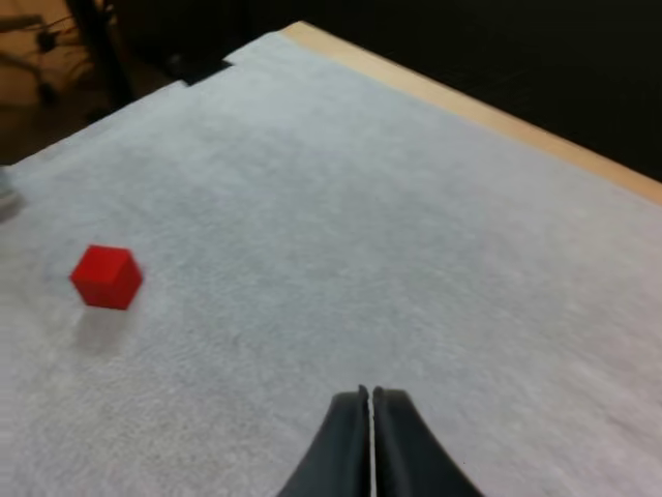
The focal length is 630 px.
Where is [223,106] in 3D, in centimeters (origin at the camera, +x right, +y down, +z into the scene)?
(-13.9, -18.4, 76.4)

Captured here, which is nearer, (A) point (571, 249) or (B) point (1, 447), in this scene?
(B) point (1, 447)

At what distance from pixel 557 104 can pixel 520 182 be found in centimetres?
32.3

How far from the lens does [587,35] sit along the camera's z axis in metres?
0.907

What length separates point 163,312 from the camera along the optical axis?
1.811 ft

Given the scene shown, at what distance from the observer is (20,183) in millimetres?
683

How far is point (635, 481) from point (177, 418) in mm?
327

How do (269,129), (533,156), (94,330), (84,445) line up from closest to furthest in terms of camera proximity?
1. (84,445)
2. (94,330)
3. (533,156)
4. (269,129)

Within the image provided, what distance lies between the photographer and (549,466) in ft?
1.433

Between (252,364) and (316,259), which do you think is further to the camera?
(316,259)

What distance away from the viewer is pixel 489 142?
0.686m

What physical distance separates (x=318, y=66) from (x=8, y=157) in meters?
1.587

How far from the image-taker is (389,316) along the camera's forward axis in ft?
1.749

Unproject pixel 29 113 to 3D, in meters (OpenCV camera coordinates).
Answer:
(-1.067, -0.501, 2.193)

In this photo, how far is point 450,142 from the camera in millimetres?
690

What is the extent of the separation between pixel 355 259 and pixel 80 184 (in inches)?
12.50

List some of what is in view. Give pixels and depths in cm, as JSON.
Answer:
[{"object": "red cube", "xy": [107, 275], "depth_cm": 53.3}]

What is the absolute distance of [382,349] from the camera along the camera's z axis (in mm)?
510
